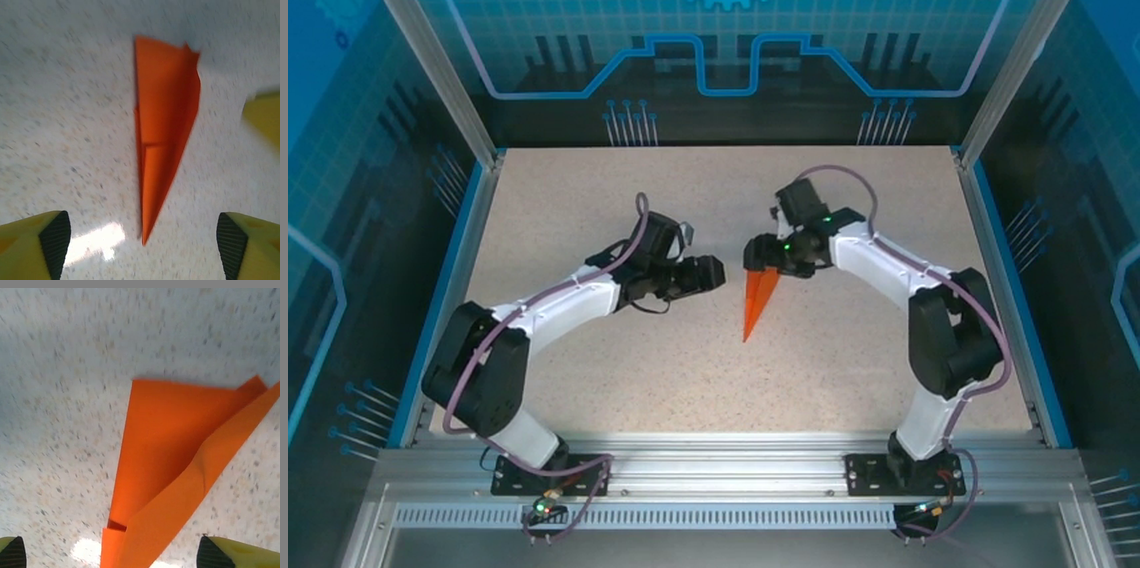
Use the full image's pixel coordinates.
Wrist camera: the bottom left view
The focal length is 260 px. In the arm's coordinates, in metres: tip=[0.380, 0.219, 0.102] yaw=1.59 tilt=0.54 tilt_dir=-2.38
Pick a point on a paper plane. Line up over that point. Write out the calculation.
Paper plane: at (173, 463)
Spot straight below the gripper: (161, 494)
Gap right in the picture ≈ 0.007 m
Gap up in the picture ≈ 0.022 m
Picture right, in the arm's axes = (cos(yaw), sin(yaw)) = (cos(1.59), sin(1.59)) = (-0.019, 1.000)
Picture up, in the arm's axes = (-sin(yaw), cos(yaw)) = (-1.000, -0.019)
Move = gap right × picture right + gap up × picture up = 0.007 × (-0.019, 1.000) + 0.022 × (-1.000, -0.019) = (-0.022, 0.007) m
Goal = tip + move = (0.380, 0.219) + (-0.022, 0.007) = (0.358, 0.226) m
Length of the move = √((-0.022)² + 0.007²) = 0.023 m
Lined up already (within 0.02 m)? 0.023 ≥ 0.02, so no
